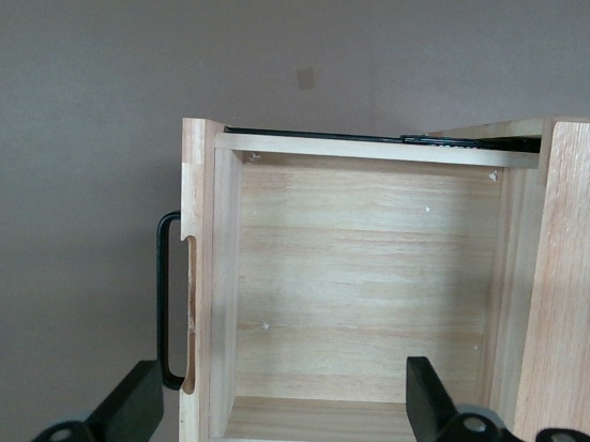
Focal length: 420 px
Query: Based on this photo, what's the distance between the point at x=46, y=157 and the drawer located at x=364, y=282? A rough figure will do. Reply in plain English.
Result: Roughly 50 centimeters.
Query: Which sits in front relative to the camera, the handle located at x=166, y=303 or the point at x=389, y=16? Reply in plain English.
Result: The handle located at x=166, y=303 is closest.
Query: Estimate how far from the lens the drawer located at x=364, y=282 is. A rough figure will do. Reply in plain English.
Result: Depth: 43 centimeters.
Query: Estimate the distance between the camera and the point at x=144, y=379. A rough figure will do. Reply in plain English.
Result: Around 14 centimeters.
Query: Who is nearer to the camera, the point at x=46, y=157 or the point at x=200, y=332? Reply in plain English.
Result: I'd say the point at x=200, y=332.
Query: The point at x=285, y=428 closer than the point at x=353, y=104?
Result: Yes.
